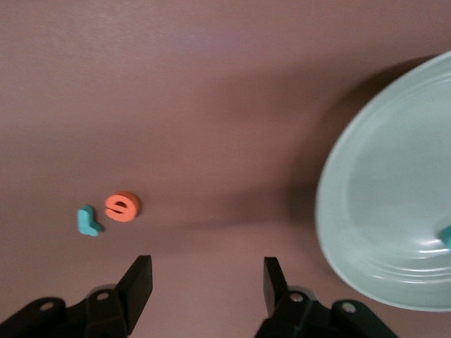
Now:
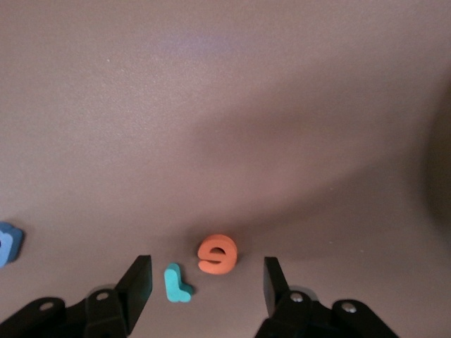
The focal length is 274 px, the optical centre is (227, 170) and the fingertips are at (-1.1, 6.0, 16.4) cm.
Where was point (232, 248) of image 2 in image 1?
[132, 204]
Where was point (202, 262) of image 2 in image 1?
[108, 210]
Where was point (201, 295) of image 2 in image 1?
[108, 233]
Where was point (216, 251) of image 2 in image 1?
[120, 204]
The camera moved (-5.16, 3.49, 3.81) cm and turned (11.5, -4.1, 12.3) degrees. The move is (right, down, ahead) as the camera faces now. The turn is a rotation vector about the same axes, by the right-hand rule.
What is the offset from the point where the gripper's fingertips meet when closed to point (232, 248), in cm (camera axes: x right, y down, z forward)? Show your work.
In image 1: (132, 204)
Lens distortion: small
Corrected for the turn = (132, 204) rotated by (-11.5, 4.1, -12.3) degrees = (165, 279)
Disparity in x = 165 − 232 = -67 px
Pixels from centre = 165 − 227 = -62 px
Depth = (focal length × move right − pixels from centre × move ahead) / disparity = (274 × (-5.16) − (-62) × 3.81) / (-67) = (-1413.84 − (-236.22)) / (-67) = -1177.62 / (-67) = 17.6 cm
Right of the camera = (x − centre x) × depth / focal length = (232 − 227) × 17.6 / 274 = 0.3 cm
Down from the camera = (y − centre y) × depth / focal length = (248 − 170) × 17.6 / 274 = 5.0 cm
From the fingertips = (right, down, depth) − fingertips = (0.3, 5.0, 17.6) − (-1.1, 6.0, 16.4) = (1.4, -1.0, 1.2) cm
Between the fingers? maybe
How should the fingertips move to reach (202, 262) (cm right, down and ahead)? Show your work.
In image 1: (108, 210)
Lens distortion: small
Corrected for the turn = (108, 210) rotated by (-11.5, 4.1, -12.3) degrees = (142, 290)
Disparity in x = 142 − 202 = -60 px
Pixels from centre = 142 − 227 = -85 px
Depth = (focal length × move right − pixels from centre × move ahead) / disparity = (274 × (-5.16) − (-85) × 3.81) / (-60) = (-1413.84 − (-323.85)) / (-60) = -1089.99 / (-60) = 18.2 cm
Right of the camera = (x − centre x) × depth / focal length = (202 − 227) × 18.2 / 274 = -1.7 cm
Down from the camera = (y − centre y) × depth / focal length = (262 − 170) × 18.2 / 274 = 6.1 cm
From the fingertips = (right, down, depth) − fingertips = (-1.7, 6.1, 18.2) − (-1.1, 6.0, 16.4) = (-0.6, 0.1, 1.8) cm
Between the fingers? no
